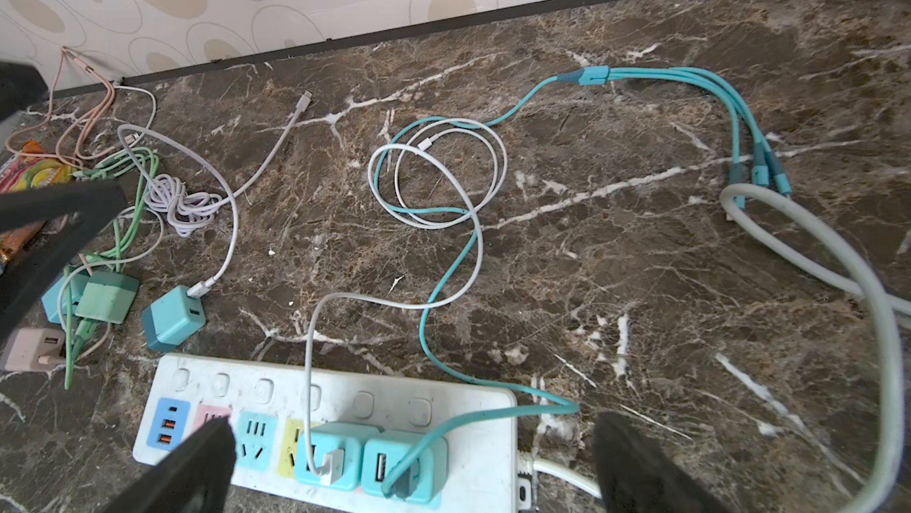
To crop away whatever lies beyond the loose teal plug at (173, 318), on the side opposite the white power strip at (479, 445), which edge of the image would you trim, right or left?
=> left
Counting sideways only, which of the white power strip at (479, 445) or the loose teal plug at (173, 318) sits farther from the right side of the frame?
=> the loose teal plug
